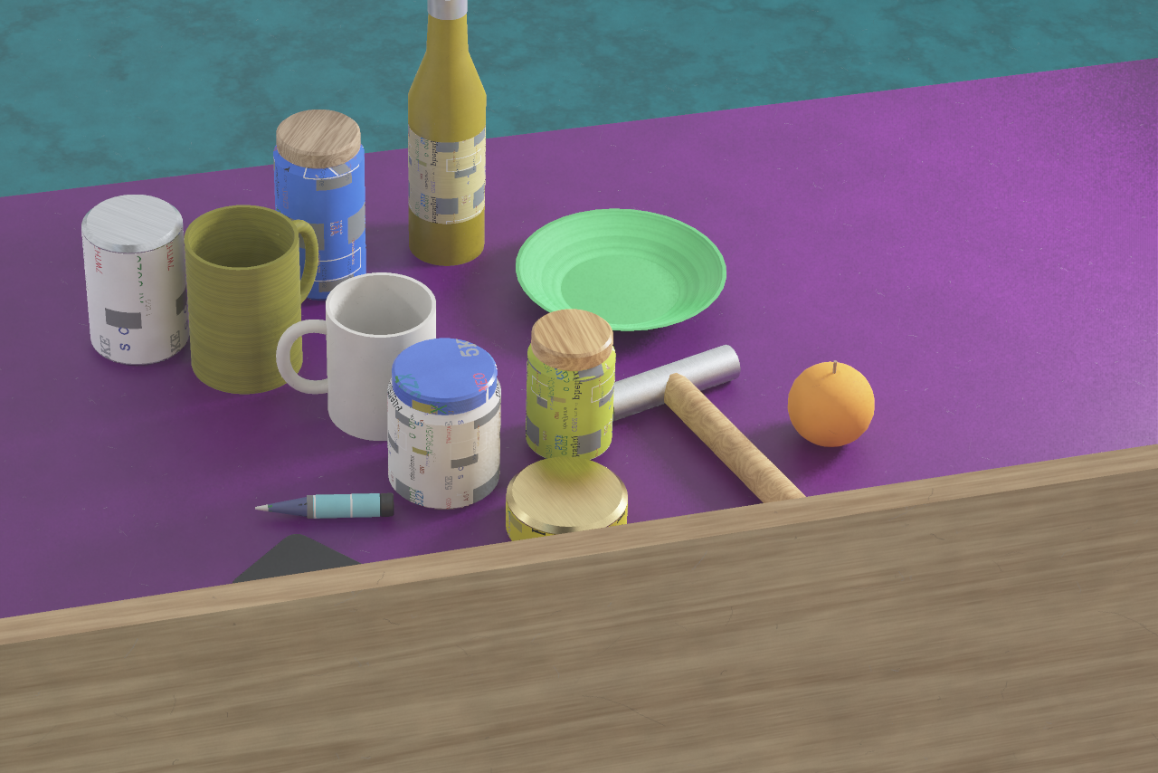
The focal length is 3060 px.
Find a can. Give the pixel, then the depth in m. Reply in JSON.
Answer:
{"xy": [564, 499], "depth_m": 2.125}

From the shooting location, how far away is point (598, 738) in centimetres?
169.9

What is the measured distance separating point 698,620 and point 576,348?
0.518 m

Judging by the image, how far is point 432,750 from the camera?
1.671 m

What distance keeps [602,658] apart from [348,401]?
0.595m

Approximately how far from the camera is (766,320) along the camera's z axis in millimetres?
2359

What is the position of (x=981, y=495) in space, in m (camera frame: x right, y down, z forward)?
(0.219, 0.059, 1.664)

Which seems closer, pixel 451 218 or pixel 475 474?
pixel 475 474

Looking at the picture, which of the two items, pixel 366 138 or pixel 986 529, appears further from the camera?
pixel 366 138

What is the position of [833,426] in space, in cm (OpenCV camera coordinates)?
(18.3, 2.9, 220.2)

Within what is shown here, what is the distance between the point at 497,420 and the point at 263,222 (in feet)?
0.851

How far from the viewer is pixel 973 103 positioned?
2618 mm

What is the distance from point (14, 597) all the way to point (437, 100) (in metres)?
0.512

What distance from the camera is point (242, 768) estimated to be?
5.386ft

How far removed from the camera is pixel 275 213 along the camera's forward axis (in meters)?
2.256

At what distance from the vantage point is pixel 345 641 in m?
1.606

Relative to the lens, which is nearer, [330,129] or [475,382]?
[475,382]

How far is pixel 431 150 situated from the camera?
2.341 meters
